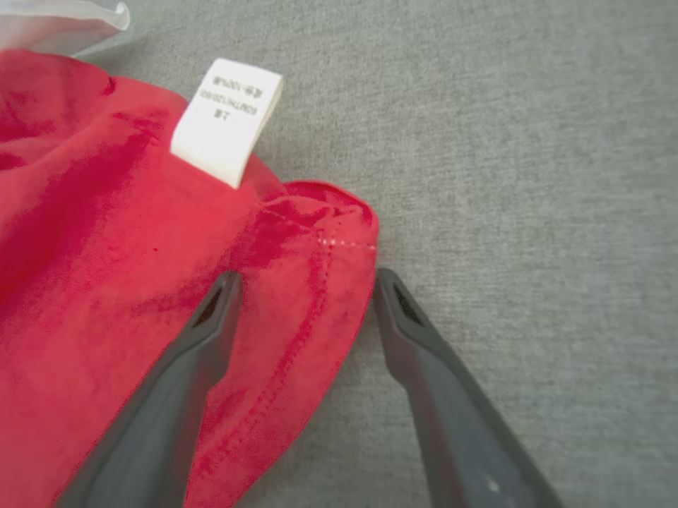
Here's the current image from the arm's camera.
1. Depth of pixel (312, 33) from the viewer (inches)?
Pixel (312, 33) sits about 5.9 in away.
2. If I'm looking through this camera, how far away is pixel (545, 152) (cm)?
About 11.2 cm.
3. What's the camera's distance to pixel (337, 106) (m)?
It's roughly 0.132 m from the lens.
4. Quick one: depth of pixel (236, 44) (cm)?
Around 15.8 cm.
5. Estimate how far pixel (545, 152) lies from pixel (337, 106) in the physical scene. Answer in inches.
About 2.8 in, straight-line.
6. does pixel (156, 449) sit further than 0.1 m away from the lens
No
